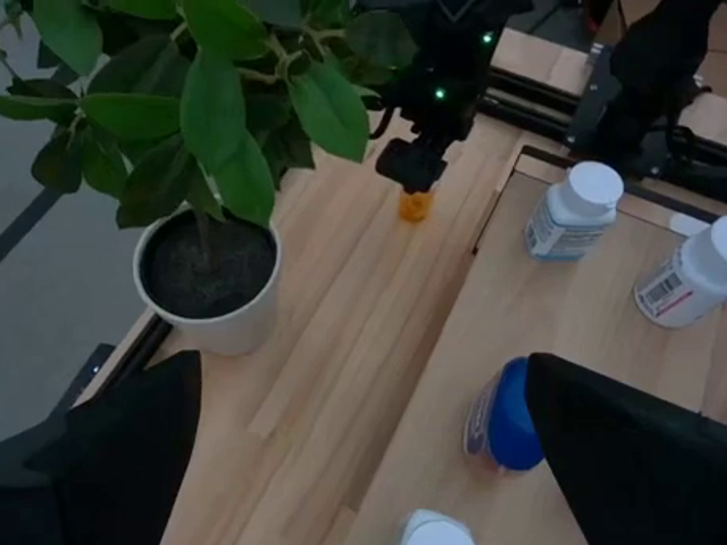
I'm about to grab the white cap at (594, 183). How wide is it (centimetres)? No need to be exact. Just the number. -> 4
